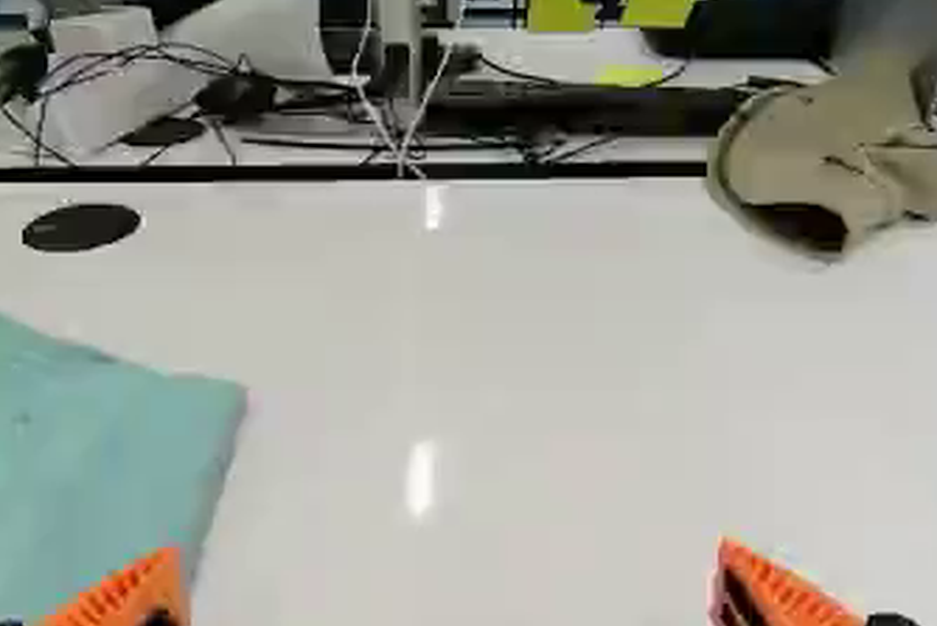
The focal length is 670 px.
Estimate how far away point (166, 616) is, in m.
0.173
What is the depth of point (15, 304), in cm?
43.2
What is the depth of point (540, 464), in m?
0.324
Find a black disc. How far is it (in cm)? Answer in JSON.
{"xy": [74, 228], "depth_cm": 51.4}
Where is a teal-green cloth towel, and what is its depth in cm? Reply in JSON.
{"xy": [32, 461], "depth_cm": 28.6}
